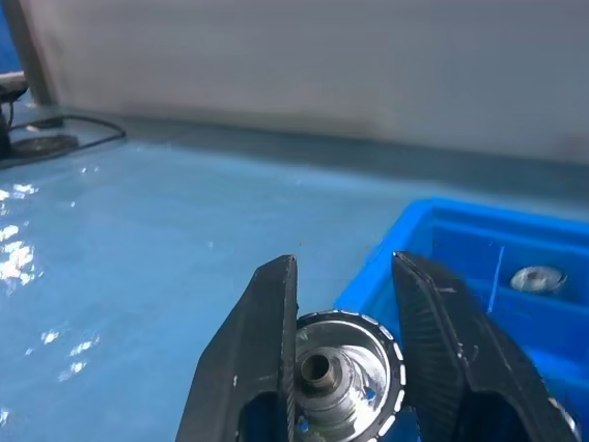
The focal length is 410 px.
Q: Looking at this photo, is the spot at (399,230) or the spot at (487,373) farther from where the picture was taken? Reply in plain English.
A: The more distant is the spot at (399,230).
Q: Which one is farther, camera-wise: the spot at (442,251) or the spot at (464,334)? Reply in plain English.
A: Probably the spot at (442,251).
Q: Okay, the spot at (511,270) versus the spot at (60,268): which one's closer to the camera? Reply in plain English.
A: The spot at (511,270) is closer.
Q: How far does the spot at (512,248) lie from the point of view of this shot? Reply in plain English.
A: 0.266 metres.
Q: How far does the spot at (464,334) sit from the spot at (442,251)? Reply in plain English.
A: 0.234 metres
